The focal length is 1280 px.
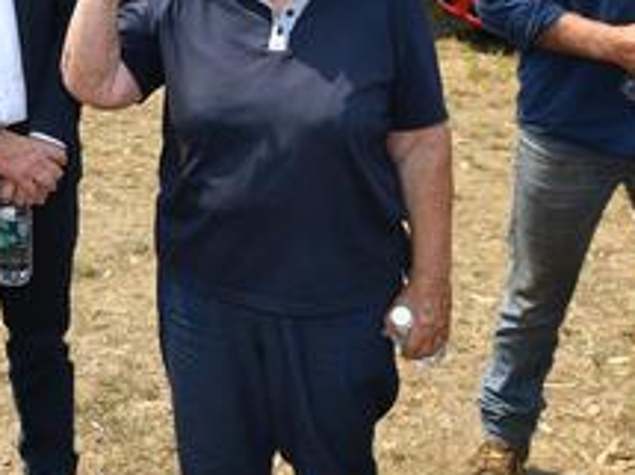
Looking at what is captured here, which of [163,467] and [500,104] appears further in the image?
[500,104]

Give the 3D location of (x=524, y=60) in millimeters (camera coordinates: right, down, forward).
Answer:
(567, -494, 3607)

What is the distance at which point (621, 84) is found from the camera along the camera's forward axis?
3442 mm

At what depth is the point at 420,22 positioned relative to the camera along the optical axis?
2726 millimetres

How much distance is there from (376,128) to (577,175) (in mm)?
1064

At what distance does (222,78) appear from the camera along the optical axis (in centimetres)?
264

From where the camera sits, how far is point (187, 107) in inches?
105

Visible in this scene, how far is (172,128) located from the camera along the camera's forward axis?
2760 millimetres

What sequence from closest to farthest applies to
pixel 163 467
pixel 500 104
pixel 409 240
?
pixel 409 240 < pixel 163 467 < pixel 500 104

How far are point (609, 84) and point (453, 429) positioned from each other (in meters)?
1.50

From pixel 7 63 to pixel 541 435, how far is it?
2294 millimetres

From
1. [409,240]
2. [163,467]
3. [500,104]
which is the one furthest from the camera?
[500,104]

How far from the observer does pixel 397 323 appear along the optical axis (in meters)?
2.84

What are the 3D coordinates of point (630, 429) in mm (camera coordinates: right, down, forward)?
(1039, 639, 4497)

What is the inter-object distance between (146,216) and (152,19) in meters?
3.71

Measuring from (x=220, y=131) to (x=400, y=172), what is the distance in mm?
424

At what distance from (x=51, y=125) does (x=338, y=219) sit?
33.3 inches

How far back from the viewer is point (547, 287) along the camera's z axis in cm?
371

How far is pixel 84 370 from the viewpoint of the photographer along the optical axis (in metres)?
4.77

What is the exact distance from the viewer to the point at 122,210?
21.4 feet

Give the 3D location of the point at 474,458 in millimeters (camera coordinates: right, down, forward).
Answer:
(467, 671, 4024)

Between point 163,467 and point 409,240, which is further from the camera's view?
point 163,467
